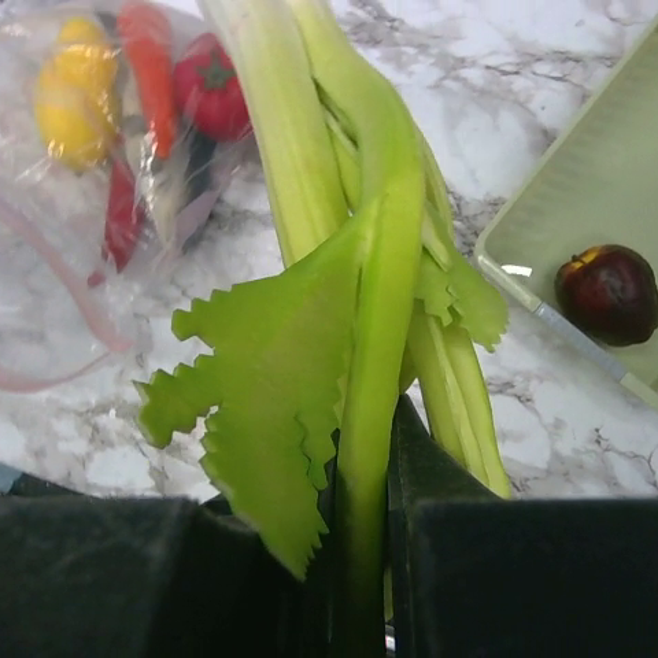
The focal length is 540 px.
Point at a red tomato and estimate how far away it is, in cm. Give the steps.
Pixel: (209, 96)
Edges: (190, 44), (224, 140)
Apparent span = sqrt((224 - 190)**2 + (140 - 44)**2) = 102 px
Real span ~ 8.0 cm
Distance = focal length * real span / apparent span = 540 * 8.0 / 102 = 42.4 cm
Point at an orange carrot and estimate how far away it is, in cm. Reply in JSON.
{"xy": [141, 23], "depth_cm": 41.2}
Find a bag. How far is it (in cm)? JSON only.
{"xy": [103, 126], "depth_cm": 39.6}
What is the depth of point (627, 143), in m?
0.470
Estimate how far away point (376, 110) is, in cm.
12.7
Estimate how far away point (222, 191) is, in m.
0.462
